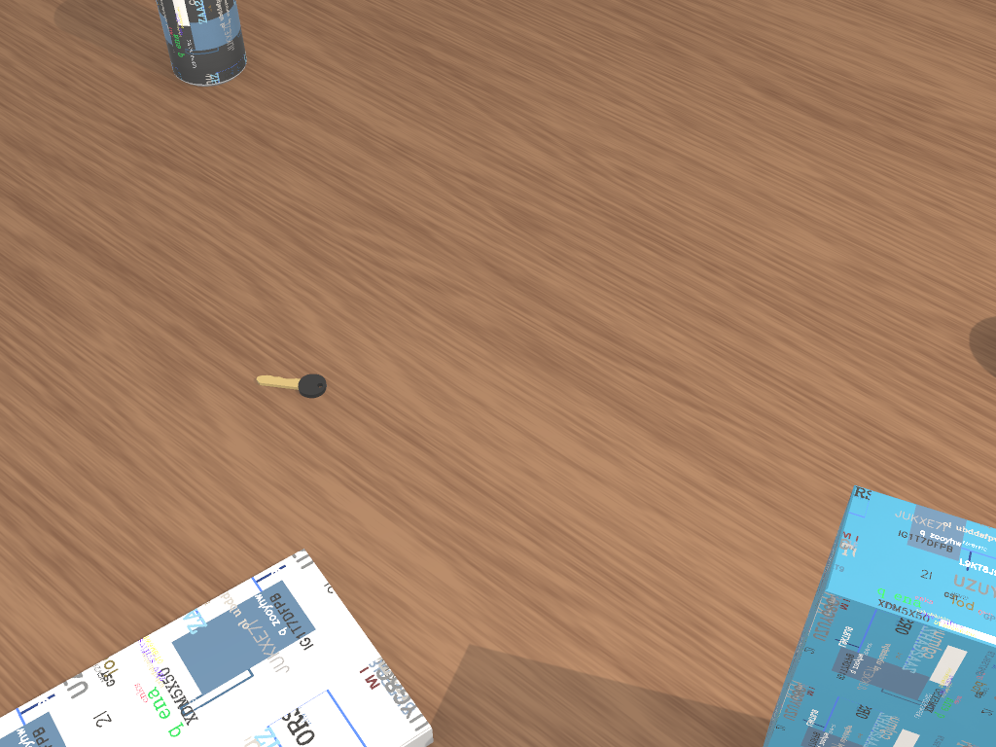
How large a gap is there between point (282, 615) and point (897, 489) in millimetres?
395

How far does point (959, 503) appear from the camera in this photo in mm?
779

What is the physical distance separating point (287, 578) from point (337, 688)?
7.9 centimetres

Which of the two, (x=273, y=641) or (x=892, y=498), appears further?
(x=273, y=641)

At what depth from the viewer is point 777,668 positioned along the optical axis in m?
0.703

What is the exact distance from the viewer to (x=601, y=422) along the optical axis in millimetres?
825

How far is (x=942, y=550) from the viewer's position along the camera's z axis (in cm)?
49.5

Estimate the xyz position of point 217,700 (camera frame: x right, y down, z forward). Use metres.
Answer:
(-0.154, 0.180, 0.673)

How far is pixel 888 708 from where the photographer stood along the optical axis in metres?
0.525

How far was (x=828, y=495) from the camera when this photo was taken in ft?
2.572

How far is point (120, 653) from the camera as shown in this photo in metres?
0.693

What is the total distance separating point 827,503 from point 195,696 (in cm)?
40.2

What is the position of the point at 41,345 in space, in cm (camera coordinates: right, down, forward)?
(-32.7, -2.0, 87.5)

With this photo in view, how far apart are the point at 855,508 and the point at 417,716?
28.1 centimetres

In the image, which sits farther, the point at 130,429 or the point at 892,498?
the point at 130,429

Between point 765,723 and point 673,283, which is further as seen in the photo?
point 673,283

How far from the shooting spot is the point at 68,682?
681 mm
